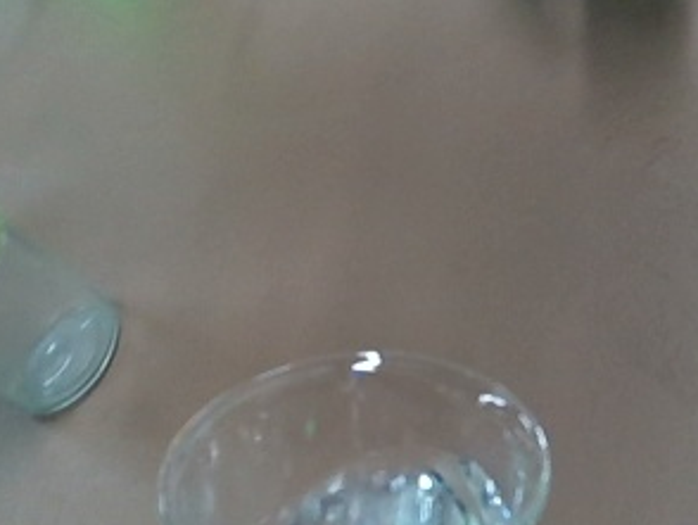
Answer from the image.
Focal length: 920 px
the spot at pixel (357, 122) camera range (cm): 49.5
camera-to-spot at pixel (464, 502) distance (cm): 18.4
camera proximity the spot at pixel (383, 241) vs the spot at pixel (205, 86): spot at pixel (383, 241)
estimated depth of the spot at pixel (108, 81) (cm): 63.8
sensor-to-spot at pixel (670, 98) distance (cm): 40.3
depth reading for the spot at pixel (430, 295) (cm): 40.8
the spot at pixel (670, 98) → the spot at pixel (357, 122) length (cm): 16.7
